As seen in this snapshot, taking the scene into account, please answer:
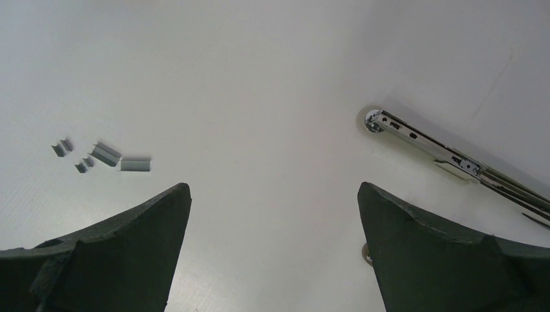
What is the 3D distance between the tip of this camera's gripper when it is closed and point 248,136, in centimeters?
19.5

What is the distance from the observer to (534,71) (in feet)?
1.12

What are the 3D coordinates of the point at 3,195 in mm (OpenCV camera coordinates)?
(-327, 47, 330)

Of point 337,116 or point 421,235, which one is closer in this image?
point 421,235

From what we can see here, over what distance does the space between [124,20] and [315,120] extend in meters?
0.27

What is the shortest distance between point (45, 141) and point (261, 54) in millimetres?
282

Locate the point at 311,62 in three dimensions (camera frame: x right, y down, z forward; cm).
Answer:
(4.2, -11.6, 34.3)

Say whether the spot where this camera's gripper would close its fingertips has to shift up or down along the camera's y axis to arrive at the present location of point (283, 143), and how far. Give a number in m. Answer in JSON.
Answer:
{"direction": "up", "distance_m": 0.033}

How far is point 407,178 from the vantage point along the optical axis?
0.34m

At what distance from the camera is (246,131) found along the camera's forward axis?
337mm

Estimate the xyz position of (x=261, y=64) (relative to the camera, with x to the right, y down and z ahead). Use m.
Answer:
(-0.020, -0.113, 0.343)

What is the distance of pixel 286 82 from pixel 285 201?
0.473 feet

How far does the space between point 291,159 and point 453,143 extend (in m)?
0.20

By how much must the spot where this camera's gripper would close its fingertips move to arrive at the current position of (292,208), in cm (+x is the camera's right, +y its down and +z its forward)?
(2.0, 4.5, 18.3)

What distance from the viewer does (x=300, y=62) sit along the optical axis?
34.3cm

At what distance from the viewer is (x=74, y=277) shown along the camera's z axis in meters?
0.06

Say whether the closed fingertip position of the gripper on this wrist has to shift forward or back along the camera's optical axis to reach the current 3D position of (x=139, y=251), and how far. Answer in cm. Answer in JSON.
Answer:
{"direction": "back", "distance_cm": 5.7}

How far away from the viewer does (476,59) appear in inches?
13.52

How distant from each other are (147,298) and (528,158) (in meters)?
0.43

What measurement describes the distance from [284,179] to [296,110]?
85 mm

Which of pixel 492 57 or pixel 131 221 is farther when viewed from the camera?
pixel 492 57

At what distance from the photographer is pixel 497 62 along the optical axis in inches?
13.50

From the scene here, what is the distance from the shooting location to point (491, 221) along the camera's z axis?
0.33 metres

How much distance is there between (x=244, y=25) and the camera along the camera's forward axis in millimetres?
346

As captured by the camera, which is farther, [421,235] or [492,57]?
[492,57]
